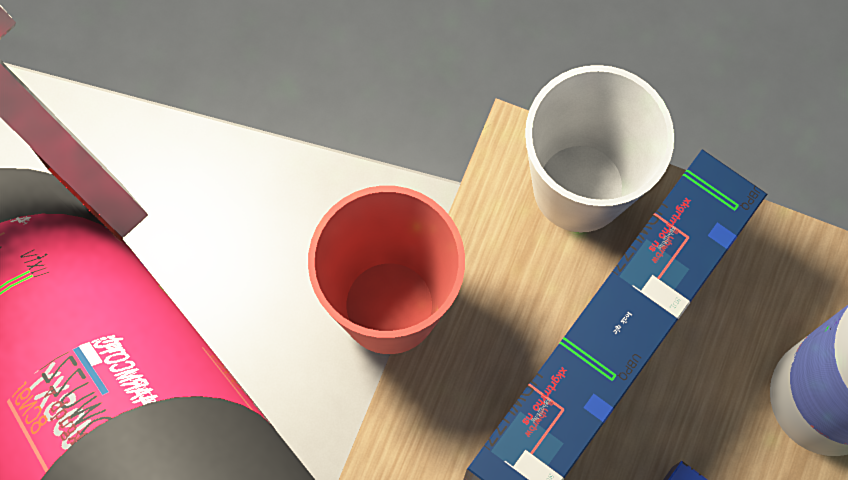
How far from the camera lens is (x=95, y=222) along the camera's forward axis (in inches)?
17.88

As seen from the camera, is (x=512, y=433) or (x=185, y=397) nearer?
(x=185, y=397)

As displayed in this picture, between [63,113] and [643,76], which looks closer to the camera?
[63,113]

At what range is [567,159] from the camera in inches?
29.76

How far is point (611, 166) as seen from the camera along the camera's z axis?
755 millimetres

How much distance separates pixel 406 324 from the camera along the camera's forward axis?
28.82 inches

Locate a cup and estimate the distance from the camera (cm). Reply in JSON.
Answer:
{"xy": [596, 145], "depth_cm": 75.4}

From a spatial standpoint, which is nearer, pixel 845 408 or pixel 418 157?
pixel 845 408

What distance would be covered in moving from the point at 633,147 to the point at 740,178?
69 millimetres

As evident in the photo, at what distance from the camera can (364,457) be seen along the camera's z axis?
71.8cm

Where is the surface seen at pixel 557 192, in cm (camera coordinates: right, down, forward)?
(6.1, -2.2, 67.1)

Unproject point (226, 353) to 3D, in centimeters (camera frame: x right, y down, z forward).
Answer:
(-9.9, 5.7, 73.2)

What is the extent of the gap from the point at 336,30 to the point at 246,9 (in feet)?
0.314

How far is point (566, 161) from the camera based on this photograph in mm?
756

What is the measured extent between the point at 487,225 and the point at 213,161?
0.146m

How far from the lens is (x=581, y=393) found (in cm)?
64.6

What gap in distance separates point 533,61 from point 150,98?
390 mm

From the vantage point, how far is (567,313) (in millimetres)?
738
